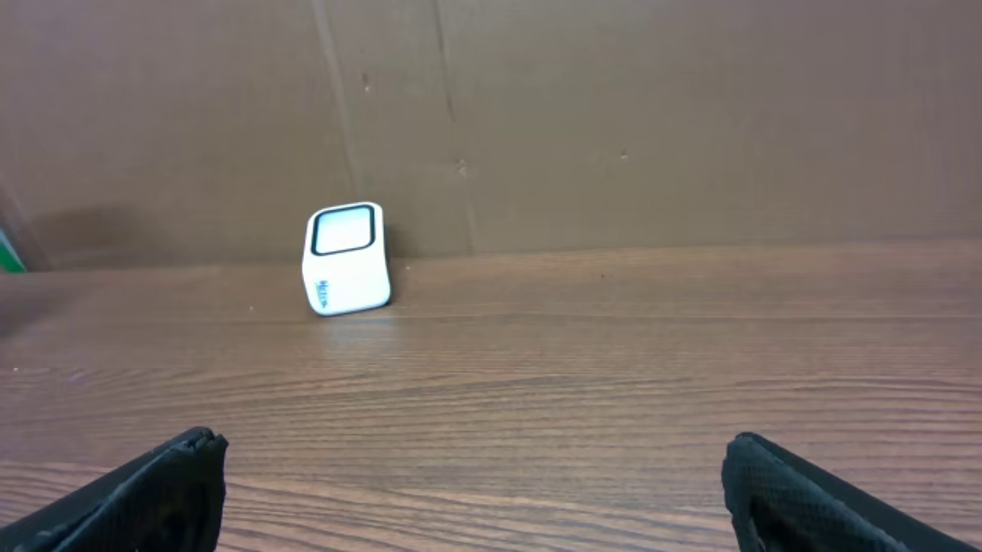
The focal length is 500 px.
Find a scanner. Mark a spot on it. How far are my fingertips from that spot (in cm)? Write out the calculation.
Where the fingertips would meet: pixel (485, 456), depth ≈ 9.5 cm
Scanner: pixel (346, 256), depth ≈ 53.8 cm
Forward = object depth − fingertip depth = 53.8 − 9.5 = 44.3 cm
Right of the fingertips ≈ -15.2 cm
Down from the fingertips ≈ -5.3 cm
Distance = √(forward² + right² + down²) = √(44.3² + (-15.2)² + (-5.3)²) = 47.1 cm
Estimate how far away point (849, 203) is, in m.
0.541
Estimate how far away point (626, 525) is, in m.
0.279
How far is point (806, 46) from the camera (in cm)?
48.6
